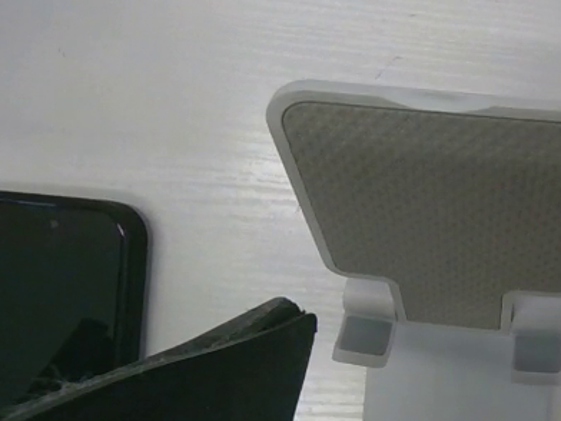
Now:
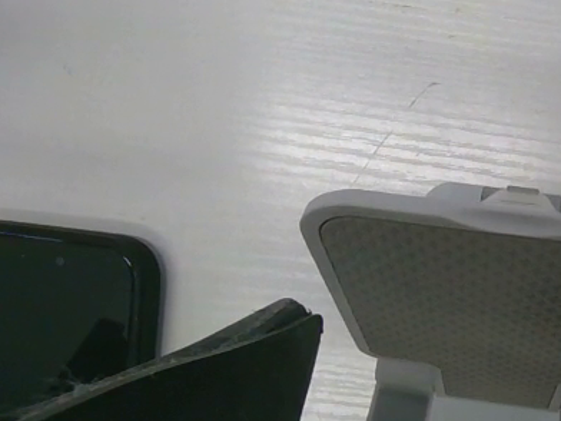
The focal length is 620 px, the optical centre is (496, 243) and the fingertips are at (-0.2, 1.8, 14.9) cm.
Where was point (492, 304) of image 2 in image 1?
[432, 193]
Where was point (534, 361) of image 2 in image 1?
[478, 265]
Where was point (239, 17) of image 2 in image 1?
[219, 2]
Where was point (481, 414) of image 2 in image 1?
[441, 336]
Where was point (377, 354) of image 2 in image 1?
[341, 270]
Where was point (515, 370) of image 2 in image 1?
[463, 275]
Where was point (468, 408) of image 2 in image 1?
[429, 332]
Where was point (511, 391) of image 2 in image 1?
[464, 307]
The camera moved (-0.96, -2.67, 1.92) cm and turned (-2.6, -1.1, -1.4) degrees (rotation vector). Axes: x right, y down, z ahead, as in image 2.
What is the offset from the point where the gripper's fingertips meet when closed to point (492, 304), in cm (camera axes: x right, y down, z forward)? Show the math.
Match in image 1: (432, 193)
Lens distortion: small
With the camera's turn undone = (432, 193) rotated by (2.6, 1.1, 1.4) degrees = (445, 163)
Parallax in y = 163 - 304 = -141 px
Pixels from centre = 163 - 243 = -80 px
Depth = (focal length × move down - pixels from centre × move ahead) / parallax = (620 × (-2.67) - (-80) × 1.92) / (-141) = (-1655.4 - (-153.6)) / (-141) = -1501.8 / (-141) = 10.7 cm
Right of the camera = (x - centre x) × depth / focal length = (492 - 496) × 10.7 / 620 = -0.1 cm
Down from the camera = (y - centre y) × depth / focal length = (304 - 243) × 10.7 / 620 = 1.1 cm
From the fingertips = (right, down, depth) - fingertips = (-0.1, 1.1, 10.7) - (-0.2, 1.8, 14.9) = (0.1, -0.7, -4.2) cm
Would closing now pinch that exact spot? no
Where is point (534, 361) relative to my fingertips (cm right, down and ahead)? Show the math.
Match in image 1: (478, 265)
Lens distortion: small
With the camera's turn undone = (478, 265) rotated by (2.6, 1.1, 1.4) degrees = (490, 237)
Parallax in y = 237 - 361 = -124 px
Pixels from centre = 237 - 243 = -6 px
Depth = (focal length × move down - pixels from centre × move ahead) / parallax = (620 × (-2.67) - (-6) × 1.92) / (-124) = (-1655.4 - (-11.52)) / (-124) = -1643.88 / (-124) = 13.3 cm
Right of the camera = (x - centre x) × depth / focal length = (534 - 496) × 13.3 / 620 = 0.8 cm
Down from the camera = (y - centre y) × depth / focal length = (361 - 243) × 13.3 / 620 = 2.5 cm
From the fingertips = (right, down, depth) - fingertips = (0.8, 2.5, 13.3) - (-0.2, 1.8, 14.9) = (1.0, 0.7, -1.6) cm
Would closing now pinch that exact spot? yes
